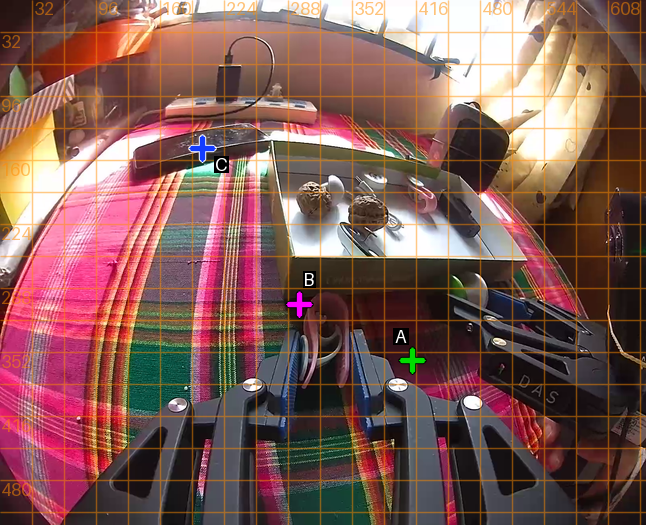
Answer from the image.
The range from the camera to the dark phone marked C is 22 centimetres.
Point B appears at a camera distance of 14 centimetres.
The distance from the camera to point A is 14 centimetres.
